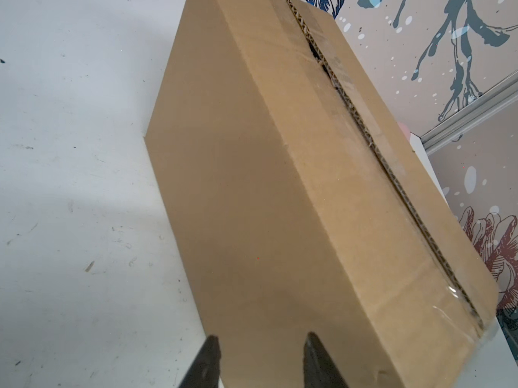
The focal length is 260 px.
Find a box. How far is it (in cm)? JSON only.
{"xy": [322, 240], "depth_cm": 10.8}
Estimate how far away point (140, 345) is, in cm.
19.1
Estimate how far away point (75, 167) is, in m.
0.22
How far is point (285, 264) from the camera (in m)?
0.13
